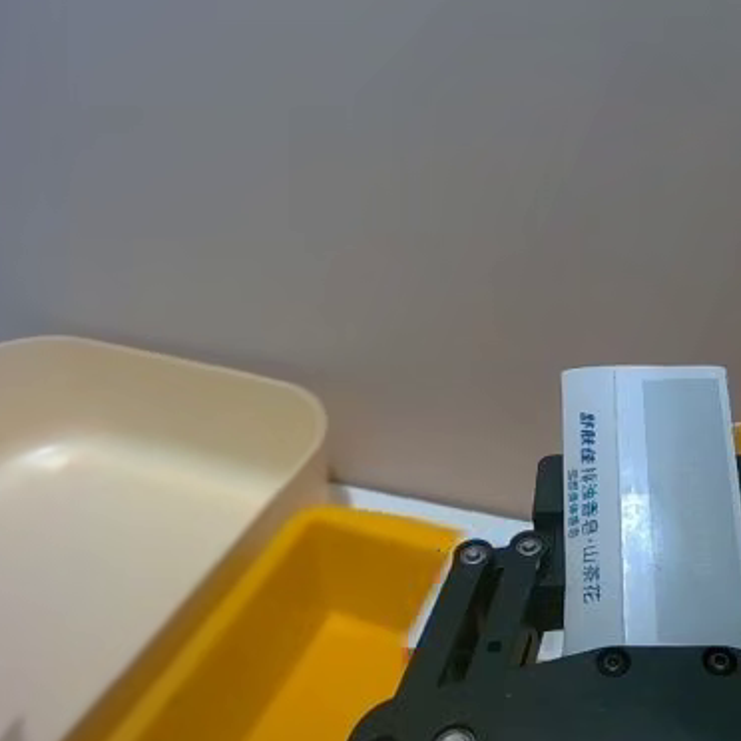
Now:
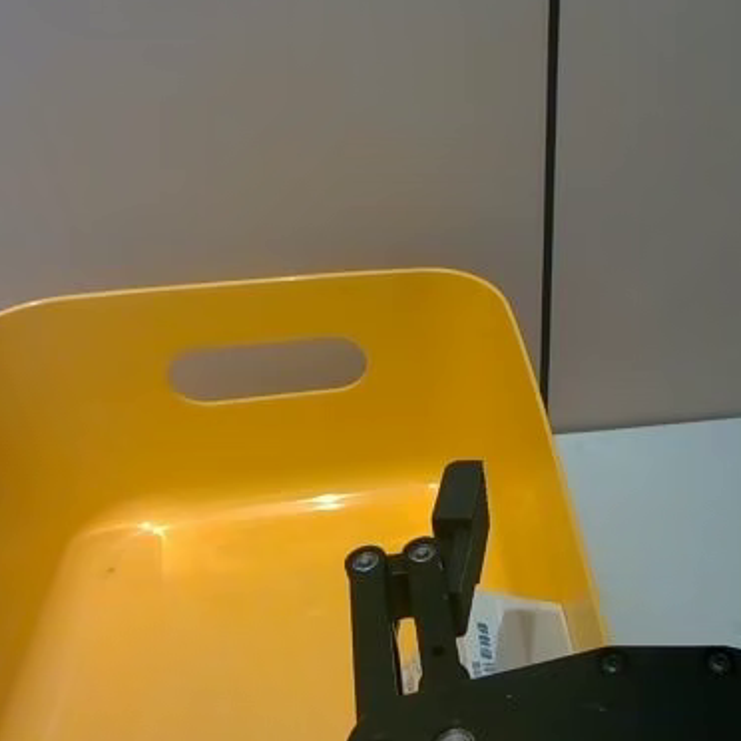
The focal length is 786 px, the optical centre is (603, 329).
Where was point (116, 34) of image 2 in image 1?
out of view
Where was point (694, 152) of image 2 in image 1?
out of view
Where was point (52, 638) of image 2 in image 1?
hidden
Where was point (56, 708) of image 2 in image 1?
out of view
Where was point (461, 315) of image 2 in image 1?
out of view
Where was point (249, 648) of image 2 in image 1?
out of view
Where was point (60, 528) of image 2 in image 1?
hidden
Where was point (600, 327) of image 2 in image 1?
out of view
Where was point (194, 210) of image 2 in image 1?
out of view
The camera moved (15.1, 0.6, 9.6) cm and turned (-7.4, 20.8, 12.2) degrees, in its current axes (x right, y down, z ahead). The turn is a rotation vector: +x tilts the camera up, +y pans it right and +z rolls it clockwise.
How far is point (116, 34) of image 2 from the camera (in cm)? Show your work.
Same point in image 1: out of view, so can't triangulate
Estimated depth ≈ 26.4 cm
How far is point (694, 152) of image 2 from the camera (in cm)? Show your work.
Same point in image 1: out of view, so can't triangulate
Estimated depth ≈ 33.4 cm
